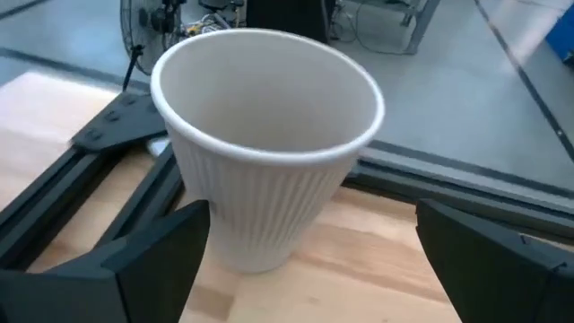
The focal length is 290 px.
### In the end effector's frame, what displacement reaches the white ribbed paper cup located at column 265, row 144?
23 mm left, 12 mm up and 54 mm forward.

